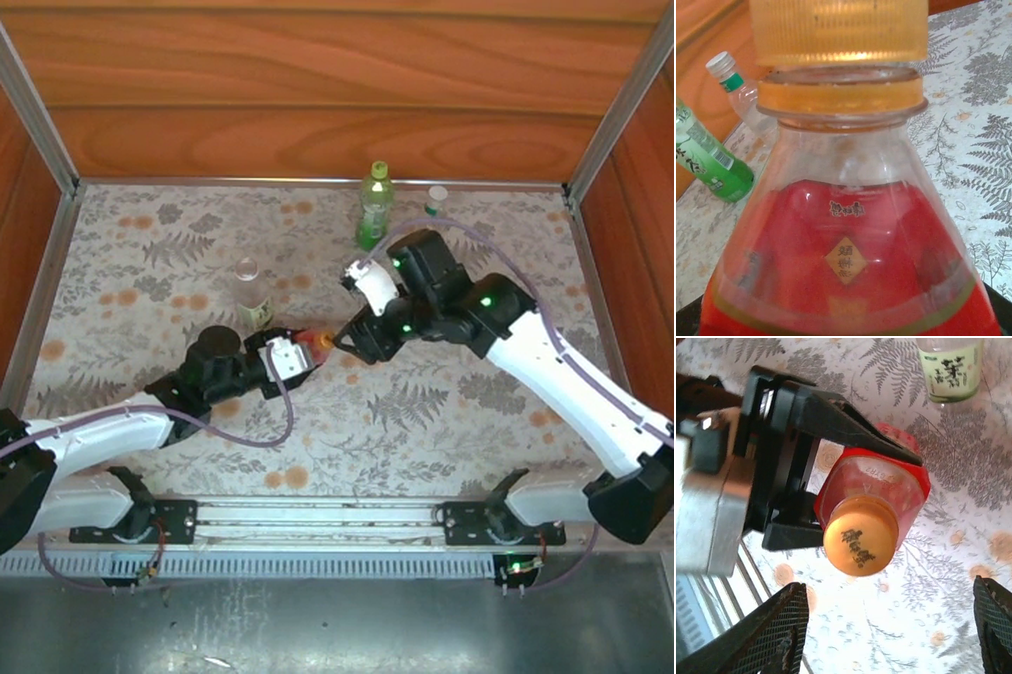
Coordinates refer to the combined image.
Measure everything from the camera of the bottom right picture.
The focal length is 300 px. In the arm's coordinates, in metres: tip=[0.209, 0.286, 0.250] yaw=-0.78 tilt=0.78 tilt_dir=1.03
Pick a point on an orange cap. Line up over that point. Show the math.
Orange cap: at (860, 536)
Where the gripper would land: (941, 584)
Offset right in the picture ≈ -0.014 m
Offset up in the picture ≈ 0.021 m
Picture right, in the arm's axes = (cos(yaw), sin(yaw)) = (cos(-0.78), sin(-0.78)) = (0.711, -0.703)
Picture up, in the arm's axes = (-sin(yaw), cos(yaw)) = (0.703, 0.711)
Move = offset right × picture right + offset up × picture up = -0.014 × (0.711, -0.703) + 0.021 × (0.703, 0.711) = (0.005, 0.025) m
New position = tip + move = (0.209, 0.286) + (0.005, 0.025) = (0.214, 0.311) m
Distance to move = √(0.005² + 0.025²) = 0.025 m
Already lined up (within 0.02 m)? 0.025 ≥ 0.02, so no
